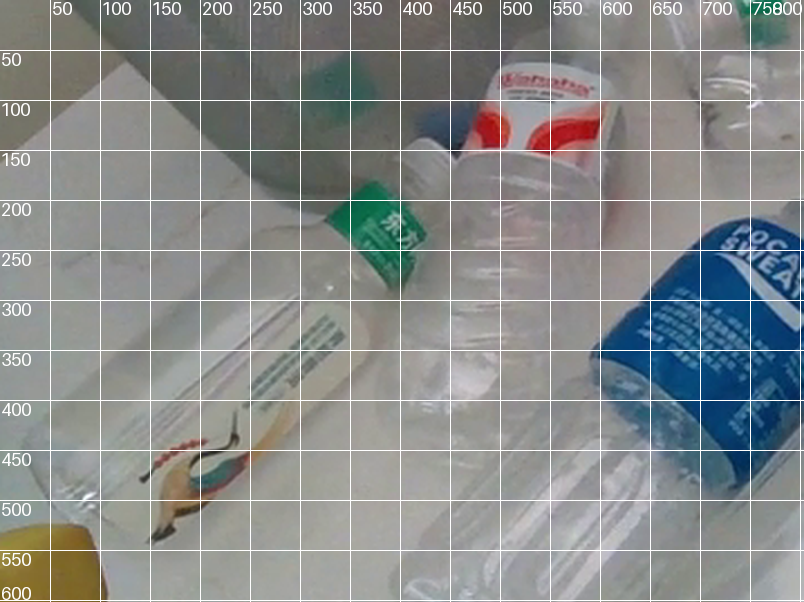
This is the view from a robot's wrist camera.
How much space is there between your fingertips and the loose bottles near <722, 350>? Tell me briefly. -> My estimate: 17.8 cm.
